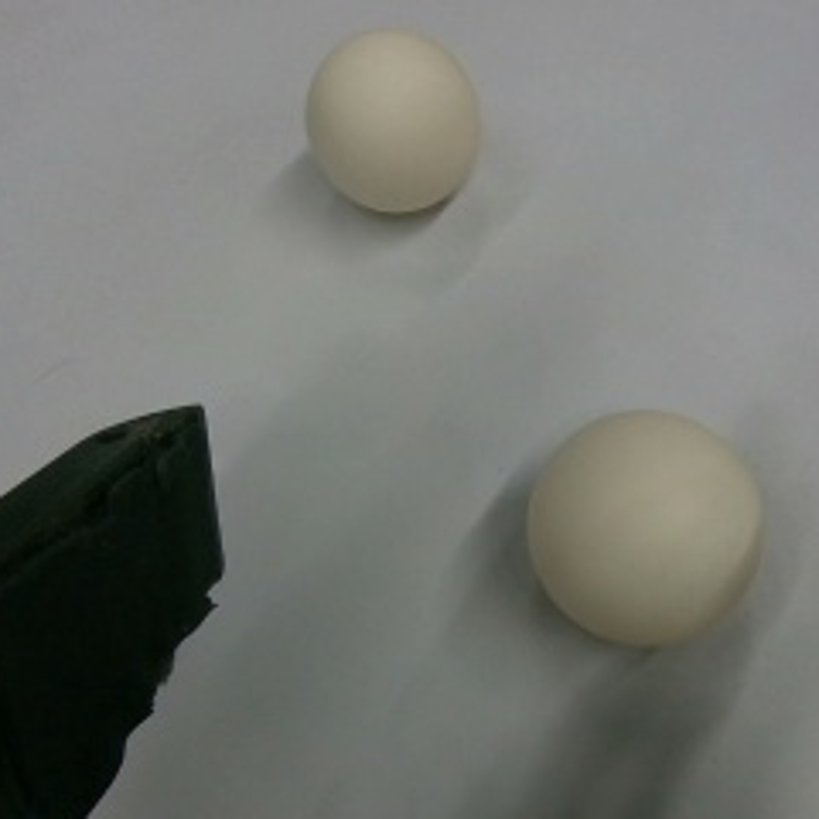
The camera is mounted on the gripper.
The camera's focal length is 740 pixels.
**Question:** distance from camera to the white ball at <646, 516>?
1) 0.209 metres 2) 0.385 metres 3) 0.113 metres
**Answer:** 3

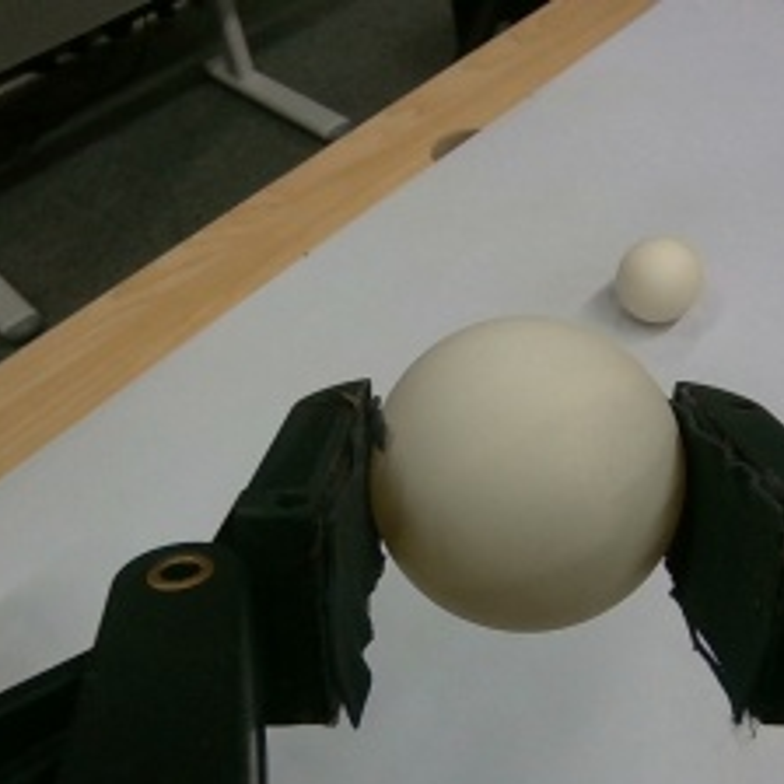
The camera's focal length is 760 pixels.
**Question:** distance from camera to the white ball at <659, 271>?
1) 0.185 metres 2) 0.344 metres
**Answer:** 2

